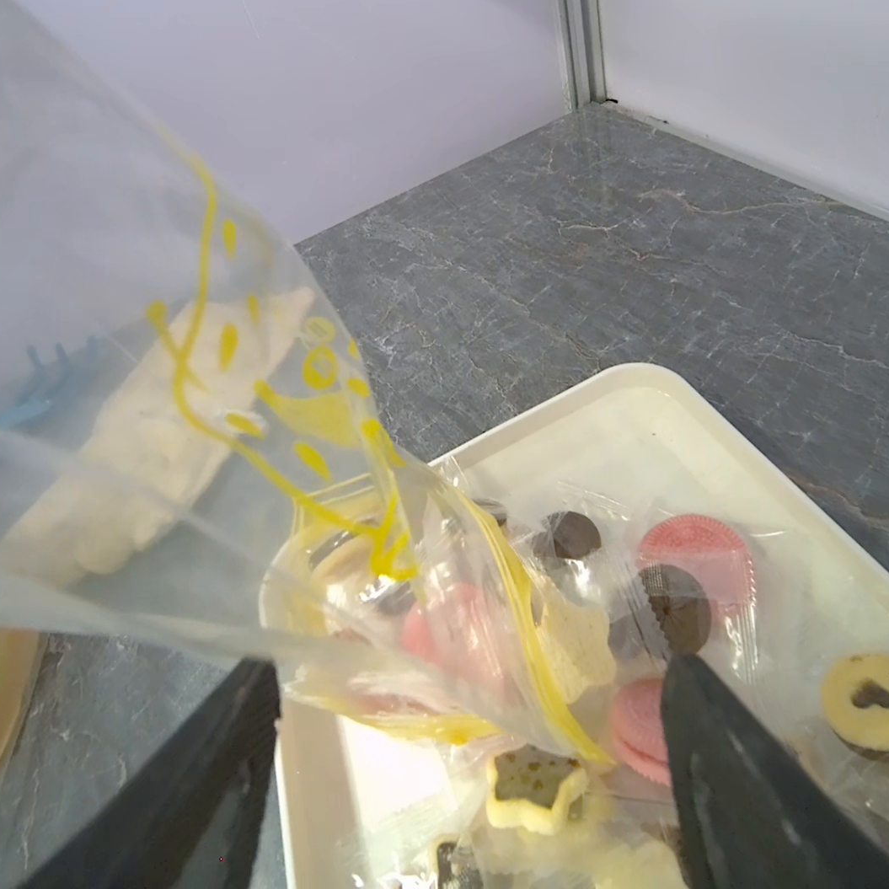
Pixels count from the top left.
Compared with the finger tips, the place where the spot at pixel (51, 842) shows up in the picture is lower.
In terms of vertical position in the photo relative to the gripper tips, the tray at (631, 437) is further up.
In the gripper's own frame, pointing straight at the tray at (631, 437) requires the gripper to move down.
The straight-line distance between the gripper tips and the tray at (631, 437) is 21.3 cm.
